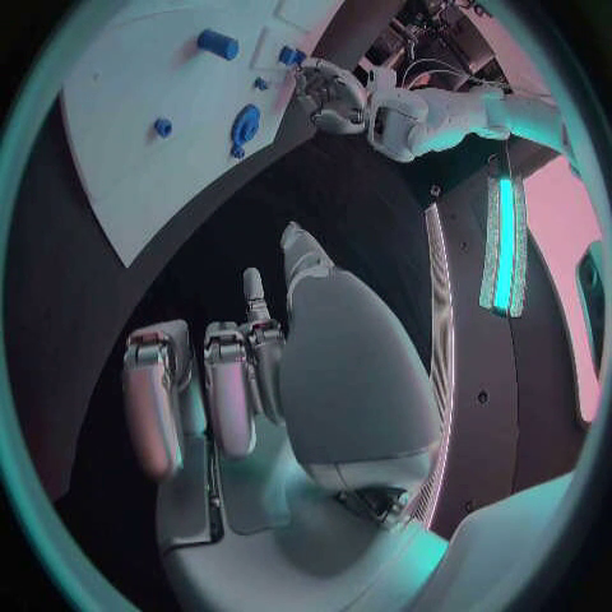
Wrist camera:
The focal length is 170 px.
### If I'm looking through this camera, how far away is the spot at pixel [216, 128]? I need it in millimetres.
About 175 millimetres

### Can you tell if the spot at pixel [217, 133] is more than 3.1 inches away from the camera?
Yes

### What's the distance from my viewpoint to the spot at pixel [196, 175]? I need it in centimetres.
About 20.9 centimetres

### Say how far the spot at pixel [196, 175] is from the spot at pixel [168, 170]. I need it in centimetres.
About 6.5 centimetres

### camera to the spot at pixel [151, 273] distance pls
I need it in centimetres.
About 23.9 centimetres

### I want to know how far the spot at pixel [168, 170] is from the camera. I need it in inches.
About 5.9 inches

